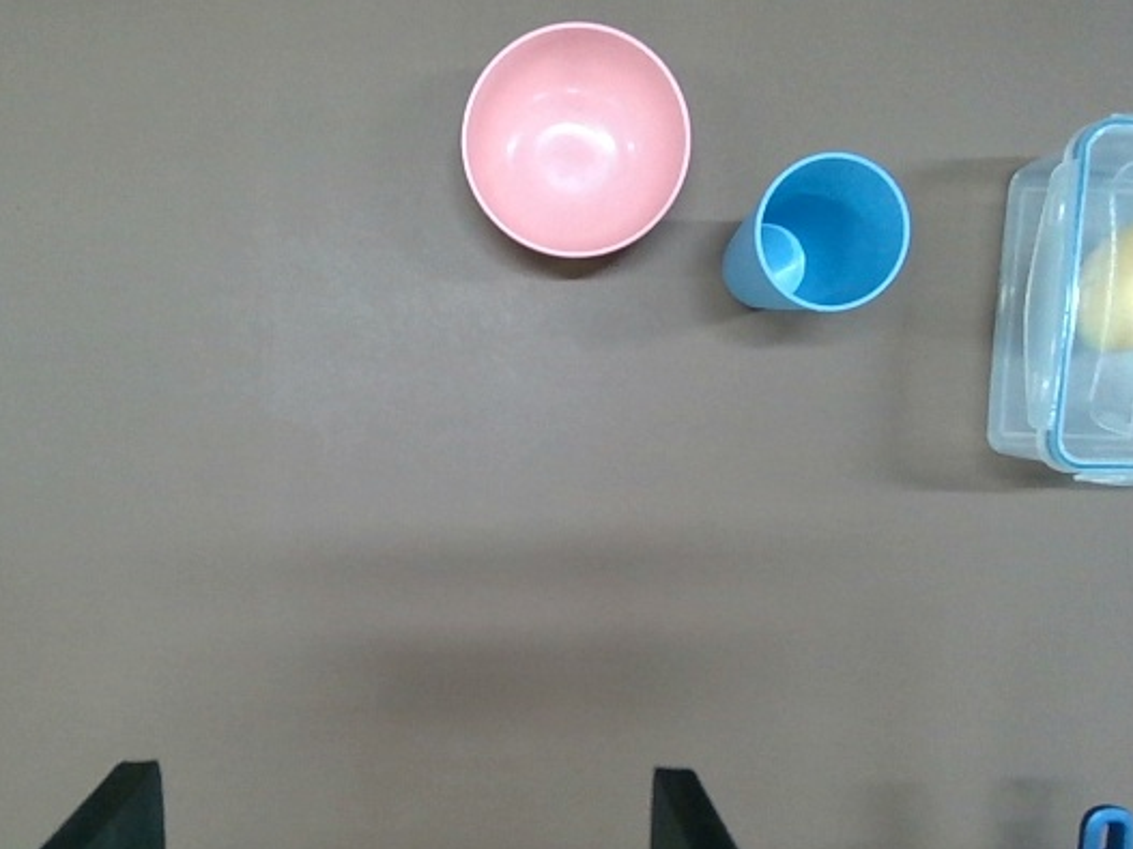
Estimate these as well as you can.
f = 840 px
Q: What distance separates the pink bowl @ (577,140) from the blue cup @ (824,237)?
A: 0.164 metres
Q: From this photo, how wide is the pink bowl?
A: 0.131 metres
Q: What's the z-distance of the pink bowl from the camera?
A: 0.524 metres
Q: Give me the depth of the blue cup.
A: 0.509 metres
